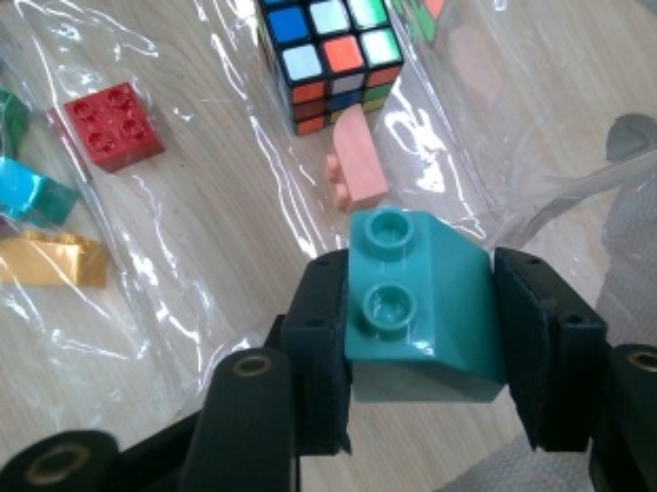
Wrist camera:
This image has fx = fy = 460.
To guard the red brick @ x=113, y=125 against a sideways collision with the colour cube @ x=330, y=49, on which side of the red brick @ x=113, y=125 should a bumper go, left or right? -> right
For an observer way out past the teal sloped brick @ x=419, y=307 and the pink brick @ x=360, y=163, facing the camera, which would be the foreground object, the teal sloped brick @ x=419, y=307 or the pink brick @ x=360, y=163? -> the pink brick
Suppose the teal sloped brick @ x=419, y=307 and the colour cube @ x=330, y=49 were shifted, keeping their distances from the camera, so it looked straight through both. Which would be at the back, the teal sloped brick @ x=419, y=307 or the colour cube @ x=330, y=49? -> the colour cube
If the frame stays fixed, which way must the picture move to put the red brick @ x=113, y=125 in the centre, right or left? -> right
